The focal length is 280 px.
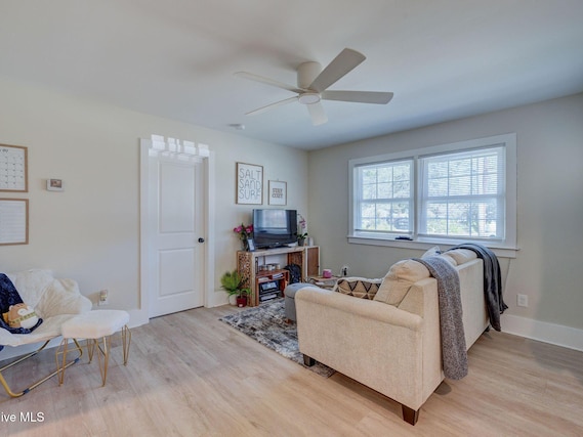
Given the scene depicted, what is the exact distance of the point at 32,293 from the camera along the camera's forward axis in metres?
2.28

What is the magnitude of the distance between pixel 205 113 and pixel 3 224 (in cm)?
214

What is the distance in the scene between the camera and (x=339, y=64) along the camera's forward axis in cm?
171

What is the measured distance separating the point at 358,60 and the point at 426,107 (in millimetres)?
1822

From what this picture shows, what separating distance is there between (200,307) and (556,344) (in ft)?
12.9

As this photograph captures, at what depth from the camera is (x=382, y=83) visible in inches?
99.2

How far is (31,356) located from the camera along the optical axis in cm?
237

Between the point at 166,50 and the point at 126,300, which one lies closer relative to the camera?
the point at 166,50

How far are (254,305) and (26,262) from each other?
97.3 inches

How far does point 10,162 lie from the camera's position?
2359mm

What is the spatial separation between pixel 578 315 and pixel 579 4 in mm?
2678

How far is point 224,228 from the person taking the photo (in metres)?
3.97

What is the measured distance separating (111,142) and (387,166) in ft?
11.7

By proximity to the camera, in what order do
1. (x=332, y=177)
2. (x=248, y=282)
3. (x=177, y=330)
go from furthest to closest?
(x=332, y=177), (x=248, y=282), (x=177, y=330)

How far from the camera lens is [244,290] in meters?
3.83

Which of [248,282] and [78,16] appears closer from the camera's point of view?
[78,16]

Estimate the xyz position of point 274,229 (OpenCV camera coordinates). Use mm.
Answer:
(-275, 173, 4324)

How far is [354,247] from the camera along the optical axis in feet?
14.8

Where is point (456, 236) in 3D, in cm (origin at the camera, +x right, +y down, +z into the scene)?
(203, 23, 357)

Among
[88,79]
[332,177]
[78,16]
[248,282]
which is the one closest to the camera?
[78,16]

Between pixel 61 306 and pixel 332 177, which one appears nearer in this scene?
pixel 61 306

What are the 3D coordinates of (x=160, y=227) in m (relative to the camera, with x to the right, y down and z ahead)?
(-1.62, 0.11, 3.40)

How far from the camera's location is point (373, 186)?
438 centimetres
